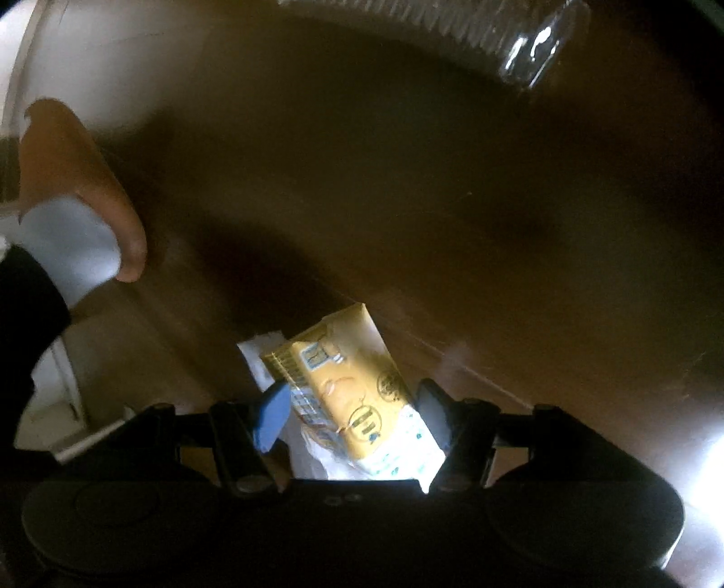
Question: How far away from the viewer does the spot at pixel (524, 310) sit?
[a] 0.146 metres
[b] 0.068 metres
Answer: a

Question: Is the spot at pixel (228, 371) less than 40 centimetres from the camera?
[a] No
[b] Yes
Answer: b

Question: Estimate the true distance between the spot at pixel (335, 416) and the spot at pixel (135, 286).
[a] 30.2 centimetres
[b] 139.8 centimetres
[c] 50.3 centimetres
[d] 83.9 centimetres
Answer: a

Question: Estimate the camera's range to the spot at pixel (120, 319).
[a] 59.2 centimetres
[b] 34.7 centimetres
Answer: b

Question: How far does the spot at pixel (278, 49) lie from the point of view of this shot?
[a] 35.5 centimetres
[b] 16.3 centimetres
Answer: b

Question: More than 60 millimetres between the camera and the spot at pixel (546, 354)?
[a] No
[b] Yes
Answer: b

